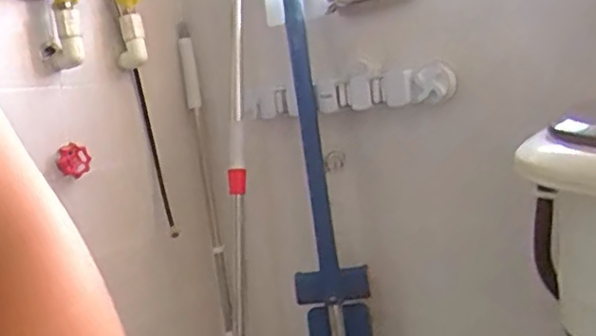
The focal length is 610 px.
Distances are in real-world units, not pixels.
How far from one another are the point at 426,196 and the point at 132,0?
0.601 m

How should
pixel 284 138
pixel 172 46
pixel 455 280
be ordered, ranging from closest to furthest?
pixel 455 280, pixel 284 138, pixel 172 46

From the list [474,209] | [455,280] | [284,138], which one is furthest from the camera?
[284,138]

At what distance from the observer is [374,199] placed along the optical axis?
1.062 metres

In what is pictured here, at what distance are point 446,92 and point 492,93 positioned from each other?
71mm

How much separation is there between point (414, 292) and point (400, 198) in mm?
164

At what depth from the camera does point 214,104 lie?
1.172 metres

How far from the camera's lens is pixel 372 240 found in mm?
1085

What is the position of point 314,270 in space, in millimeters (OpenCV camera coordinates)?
(28, 173, 1038)

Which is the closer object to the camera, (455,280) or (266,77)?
(455,280)

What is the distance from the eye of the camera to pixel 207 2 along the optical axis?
1.149m

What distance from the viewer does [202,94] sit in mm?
1210

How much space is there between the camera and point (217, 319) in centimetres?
119.0

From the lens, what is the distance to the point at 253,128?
1.176 m

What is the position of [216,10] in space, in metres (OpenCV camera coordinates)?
(-0.149, -0.288, 1.125)

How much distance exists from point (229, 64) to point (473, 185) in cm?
50.1

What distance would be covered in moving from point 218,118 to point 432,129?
16.57 inches

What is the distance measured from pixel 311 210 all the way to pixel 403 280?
0.198 meters

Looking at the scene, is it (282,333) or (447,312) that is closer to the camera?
(447,312)

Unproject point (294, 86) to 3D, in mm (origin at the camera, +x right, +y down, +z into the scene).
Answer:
(-6, -136, 1023)

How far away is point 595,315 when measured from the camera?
610mm

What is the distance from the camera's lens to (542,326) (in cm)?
79.4

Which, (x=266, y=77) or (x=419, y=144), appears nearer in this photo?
(x=419, y=144)
